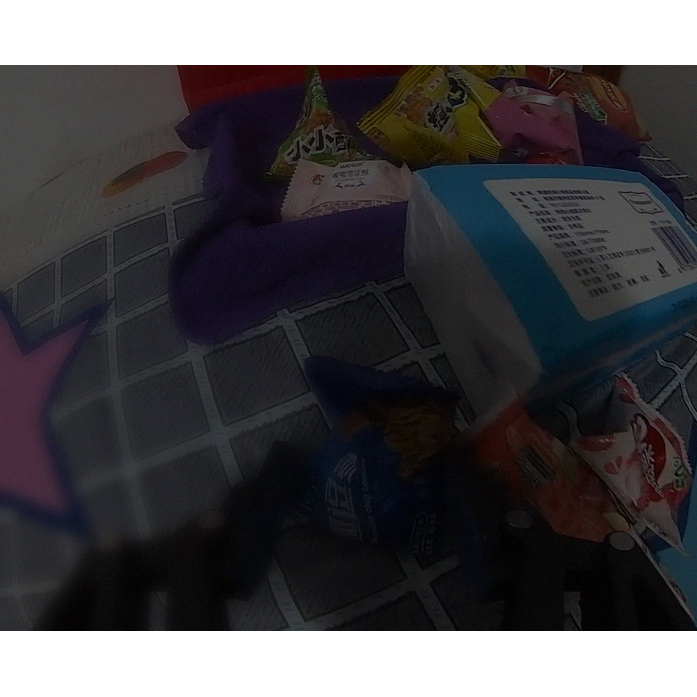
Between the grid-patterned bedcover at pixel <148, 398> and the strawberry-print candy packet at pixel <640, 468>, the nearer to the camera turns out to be the strawberry-print candy packet.
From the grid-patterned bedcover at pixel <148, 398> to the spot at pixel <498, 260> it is 14.1 cm.
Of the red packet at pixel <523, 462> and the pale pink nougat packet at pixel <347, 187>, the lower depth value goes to the red packet.
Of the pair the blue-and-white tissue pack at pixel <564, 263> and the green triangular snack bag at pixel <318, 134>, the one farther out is the green triangular snack bag.
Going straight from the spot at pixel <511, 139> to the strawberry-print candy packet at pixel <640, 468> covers 19.7 cm.
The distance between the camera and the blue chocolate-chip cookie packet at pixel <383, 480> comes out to 9.8 cm.
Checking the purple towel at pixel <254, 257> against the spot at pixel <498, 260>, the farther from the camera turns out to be the purple towel at pixel <254, 257>.
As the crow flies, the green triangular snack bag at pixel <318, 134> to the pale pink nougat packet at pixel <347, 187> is 4.5 cm.
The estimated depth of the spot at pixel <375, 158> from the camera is 19.0 cm.
